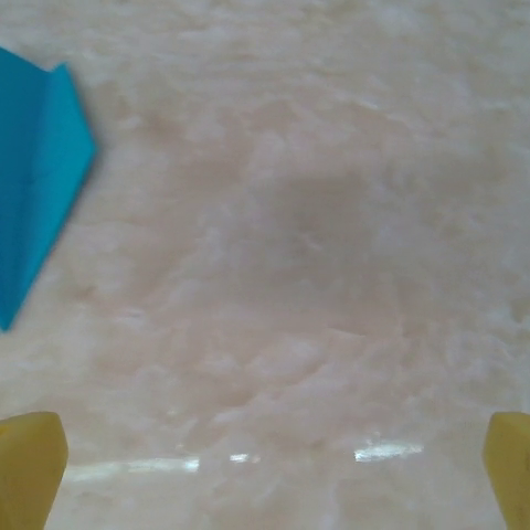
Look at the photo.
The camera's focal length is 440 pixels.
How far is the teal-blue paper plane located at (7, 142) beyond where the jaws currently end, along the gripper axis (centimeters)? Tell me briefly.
Close to 23.4 cm.

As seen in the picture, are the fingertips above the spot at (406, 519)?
Yes.

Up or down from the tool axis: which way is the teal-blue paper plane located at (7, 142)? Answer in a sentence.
Shift up.

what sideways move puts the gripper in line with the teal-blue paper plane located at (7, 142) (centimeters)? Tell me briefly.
Roughly 18.2 cm left.

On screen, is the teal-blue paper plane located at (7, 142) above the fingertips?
Yes.

